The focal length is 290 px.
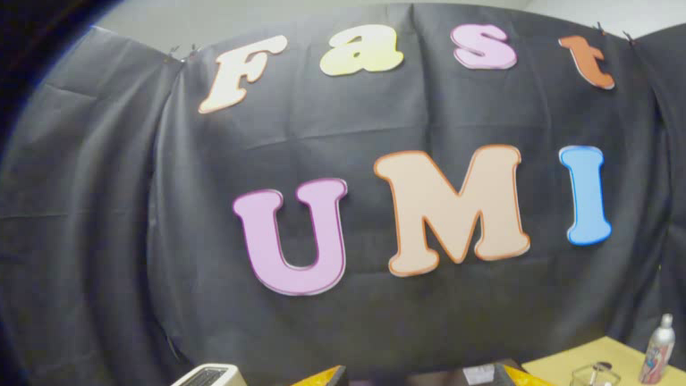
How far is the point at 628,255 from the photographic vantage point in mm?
517

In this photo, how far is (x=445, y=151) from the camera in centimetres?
65.6

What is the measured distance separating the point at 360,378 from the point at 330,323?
19.0 cm

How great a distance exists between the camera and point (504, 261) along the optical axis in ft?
1.94

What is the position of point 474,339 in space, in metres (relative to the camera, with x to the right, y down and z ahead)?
(0.306, 0.405, 0.570)

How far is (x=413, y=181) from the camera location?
0.65m

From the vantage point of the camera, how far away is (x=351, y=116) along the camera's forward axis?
2.329ft

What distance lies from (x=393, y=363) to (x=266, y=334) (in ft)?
1.11

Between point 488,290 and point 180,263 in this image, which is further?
point 180,263

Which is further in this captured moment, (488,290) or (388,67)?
(388,67)

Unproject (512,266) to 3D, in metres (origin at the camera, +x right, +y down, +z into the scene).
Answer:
(0.398, 0.191, 0.586)

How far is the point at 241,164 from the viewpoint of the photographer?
29.18 inches

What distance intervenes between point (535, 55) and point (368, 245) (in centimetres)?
81.7

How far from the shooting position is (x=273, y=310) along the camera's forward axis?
2.183 ft

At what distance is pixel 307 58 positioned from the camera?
0.78 meters

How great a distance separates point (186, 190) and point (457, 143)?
2.408ft

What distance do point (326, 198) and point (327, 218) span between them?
5.2cm

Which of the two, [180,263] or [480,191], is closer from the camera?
[480,191]

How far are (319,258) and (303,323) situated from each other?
0.19m

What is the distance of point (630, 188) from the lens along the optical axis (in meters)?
0.56

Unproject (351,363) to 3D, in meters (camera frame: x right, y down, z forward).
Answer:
(-0.005, 0.473, 0.611)
